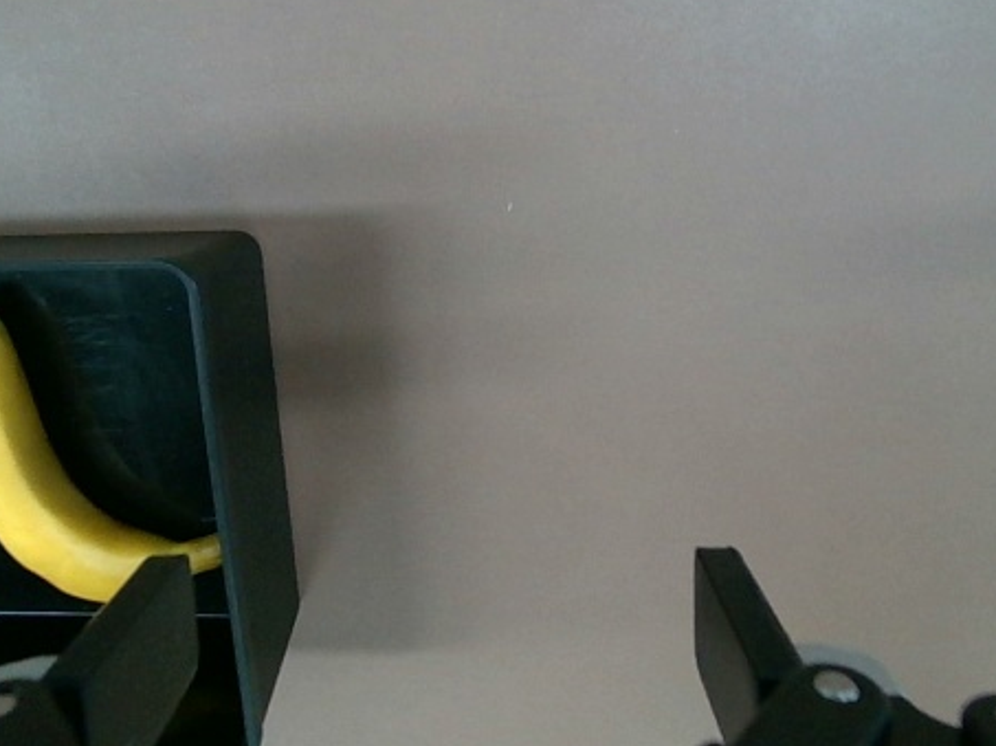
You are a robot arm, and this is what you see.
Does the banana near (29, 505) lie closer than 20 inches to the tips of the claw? yes
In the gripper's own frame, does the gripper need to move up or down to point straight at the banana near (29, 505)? down
